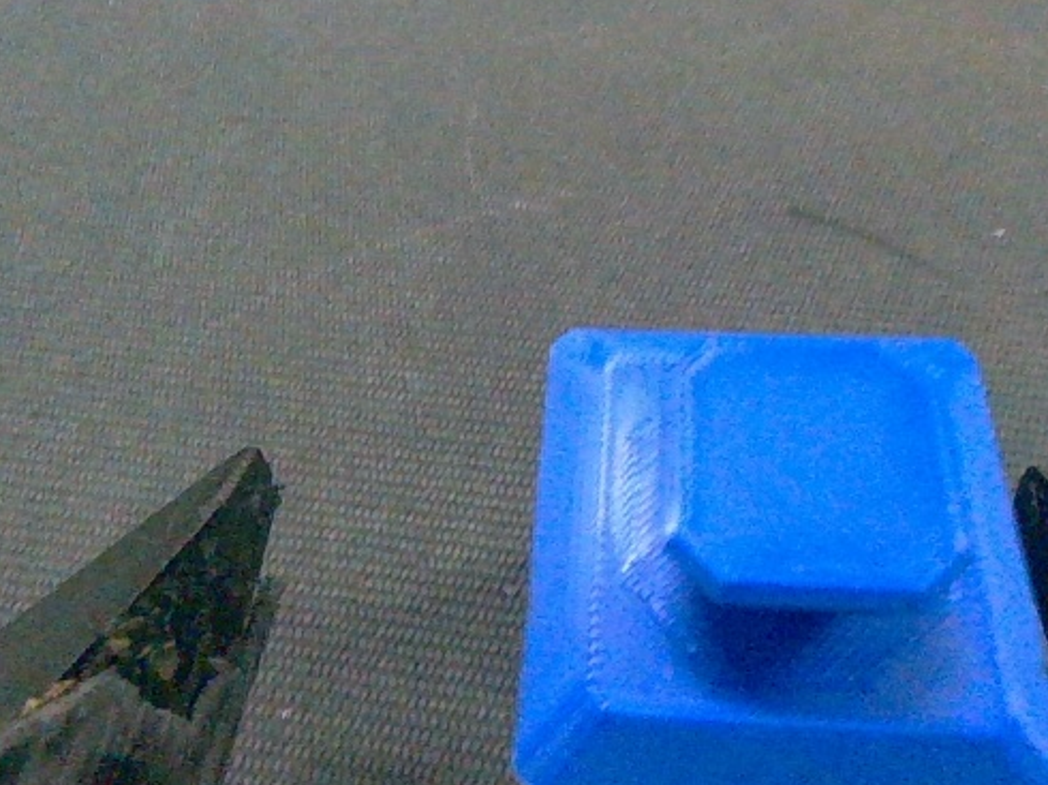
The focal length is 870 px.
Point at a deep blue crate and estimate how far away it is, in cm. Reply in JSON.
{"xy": [783, 599], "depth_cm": 5.7}
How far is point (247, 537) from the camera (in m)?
0.091
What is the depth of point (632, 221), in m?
0.193
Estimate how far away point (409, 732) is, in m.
0.130
